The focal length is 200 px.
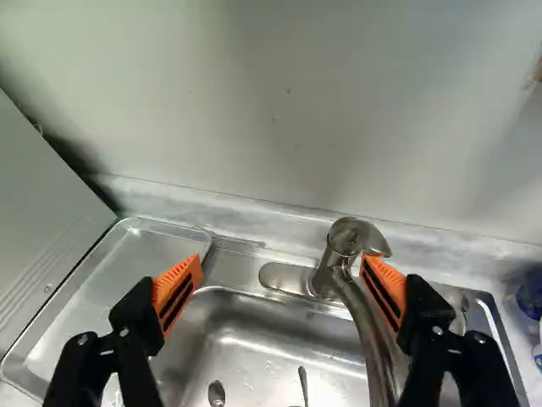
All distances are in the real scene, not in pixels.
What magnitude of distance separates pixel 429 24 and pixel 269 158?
21.6cm

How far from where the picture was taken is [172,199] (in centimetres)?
40.4

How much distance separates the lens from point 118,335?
0.321ft

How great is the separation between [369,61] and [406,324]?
0.224 metres

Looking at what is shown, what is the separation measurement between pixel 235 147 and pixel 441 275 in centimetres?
43.9

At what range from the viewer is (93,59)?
24.3 centimetres

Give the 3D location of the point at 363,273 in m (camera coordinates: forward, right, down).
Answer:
(0.173, 0.073, 0.053)

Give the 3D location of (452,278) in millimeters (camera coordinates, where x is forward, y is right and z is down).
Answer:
(367, 325, 125)

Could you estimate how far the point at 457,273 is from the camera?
1.187ft

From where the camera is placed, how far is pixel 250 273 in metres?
0.382

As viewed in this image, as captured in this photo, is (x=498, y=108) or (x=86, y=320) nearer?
(x=498, y=108)

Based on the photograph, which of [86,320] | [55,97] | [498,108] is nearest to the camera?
[498,108]

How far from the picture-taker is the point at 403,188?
29.3 cm

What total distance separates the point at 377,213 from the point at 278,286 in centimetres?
21.7

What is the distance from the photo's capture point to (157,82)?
25.1 cm

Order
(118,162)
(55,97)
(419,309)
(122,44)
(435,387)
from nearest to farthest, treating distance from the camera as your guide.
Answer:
(435,387) < (419,309) < (122,44) < (55,97) < (118,162)

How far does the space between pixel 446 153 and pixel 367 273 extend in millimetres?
195

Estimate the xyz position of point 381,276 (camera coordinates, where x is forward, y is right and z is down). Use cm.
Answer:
(13.9, 7.2, 4.6)

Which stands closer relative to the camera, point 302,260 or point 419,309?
point 419,309

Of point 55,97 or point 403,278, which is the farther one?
point 55,97

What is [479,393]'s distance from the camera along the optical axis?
0.258 ft

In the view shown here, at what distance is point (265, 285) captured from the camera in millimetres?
364

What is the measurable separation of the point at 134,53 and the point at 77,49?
0.083m
